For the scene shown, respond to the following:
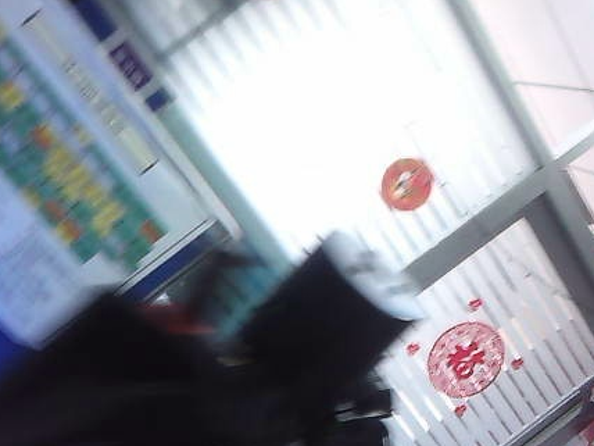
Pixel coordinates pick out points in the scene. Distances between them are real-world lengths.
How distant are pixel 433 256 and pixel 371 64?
0.590m

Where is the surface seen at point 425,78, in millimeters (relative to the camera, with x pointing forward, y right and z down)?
(1754, 358, -403)

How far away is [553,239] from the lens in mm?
1981

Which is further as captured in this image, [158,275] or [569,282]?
[569,282]

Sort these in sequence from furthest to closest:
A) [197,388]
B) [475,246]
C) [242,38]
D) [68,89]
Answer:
[475,246] > [242,38] > [68,89] > [197,388]

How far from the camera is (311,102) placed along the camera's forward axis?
1690mm

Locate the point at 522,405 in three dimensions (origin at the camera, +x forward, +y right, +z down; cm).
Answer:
(206.1, 72.7, 58.6)

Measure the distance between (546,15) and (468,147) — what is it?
78.5cm

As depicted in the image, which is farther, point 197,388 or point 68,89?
point 68,89

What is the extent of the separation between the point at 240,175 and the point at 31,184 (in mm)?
1177

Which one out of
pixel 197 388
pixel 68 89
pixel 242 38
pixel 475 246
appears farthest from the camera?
pixel 475 246

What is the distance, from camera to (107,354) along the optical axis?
20.1 centimetres

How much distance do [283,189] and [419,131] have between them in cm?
42.4

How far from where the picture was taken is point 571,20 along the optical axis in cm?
218.6

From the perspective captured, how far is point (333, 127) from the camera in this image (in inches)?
67.67

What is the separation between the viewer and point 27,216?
1.679ft

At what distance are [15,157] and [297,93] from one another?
123.0 cm

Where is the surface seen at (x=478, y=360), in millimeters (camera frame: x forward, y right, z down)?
(1995, 567, 430)

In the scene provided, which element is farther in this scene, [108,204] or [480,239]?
[480,239]

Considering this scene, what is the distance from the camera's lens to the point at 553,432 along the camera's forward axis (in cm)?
208.4

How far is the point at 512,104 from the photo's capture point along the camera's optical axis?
1.837 m

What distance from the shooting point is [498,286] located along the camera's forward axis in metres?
1.970

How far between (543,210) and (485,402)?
0.633m
